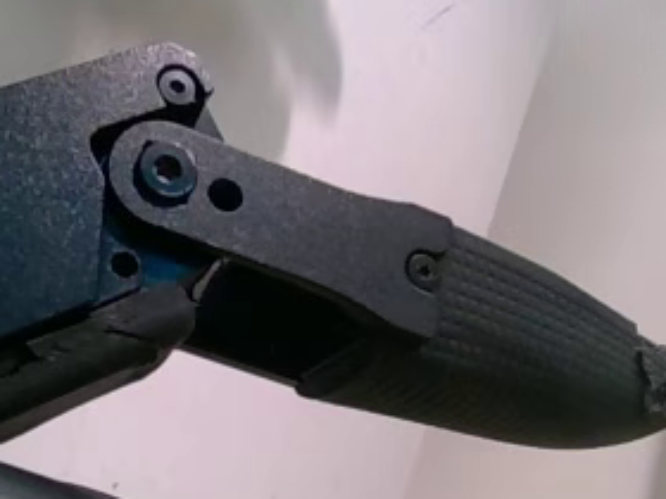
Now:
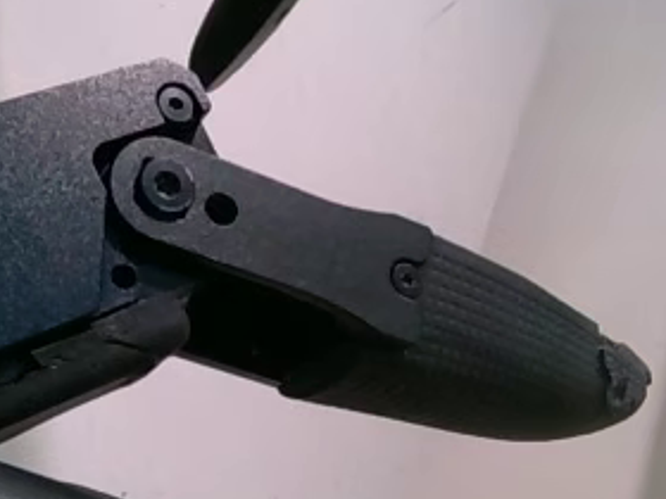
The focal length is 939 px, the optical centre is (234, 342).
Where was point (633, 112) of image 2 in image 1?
[634, 125]
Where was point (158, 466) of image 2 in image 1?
[151, 460]
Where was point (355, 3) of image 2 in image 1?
[352, 1]
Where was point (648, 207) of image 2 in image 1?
[649, 219]
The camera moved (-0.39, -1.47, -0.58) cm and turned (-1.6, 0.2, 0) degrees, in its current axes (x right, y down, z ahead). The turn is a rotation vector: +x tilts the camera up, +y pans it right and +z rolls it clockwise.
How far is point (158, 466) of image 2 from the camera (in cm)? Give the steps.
Match in image 1: (151, 460)
Lens distortion: small
With the camera's turn undone = (151, 460) rotated by (1.6, -0.2, 0) degrees = (148, 433)
Disparity in y = 433 − 466 = -33 px
Pixels from centre = 433 − 342 = 91 px
Depth = (focal length × move down − pixels from centre × move ahead) / disparity = (939 × (-1.47) − 91 × (-0.58)) / (-33) = (-1380.33 − (-52.78)) / (-33) = -1327.55 / (-33) = 40.2 cm
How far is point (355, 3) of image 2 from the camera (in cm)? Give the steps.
Match in image 1: (352, 1)
Lens distortion: small
With the camera's turn undone = (352, 1) rotated by (1.6, -0.2, 0) degrees = (350, -29)
Disparity in y = -29 − 3 = -32 px
Pixels from centre = -29 − 342 = -371 px
Depth = (focal length × move down − pixels from centre × move ahead) / disparity = (939 × (-1.47) − (-371) × (-0.58)) / (-32) = (-1380.33 − 215.18) / (-32) = -1595.51 / (-32) = 49.9 cm
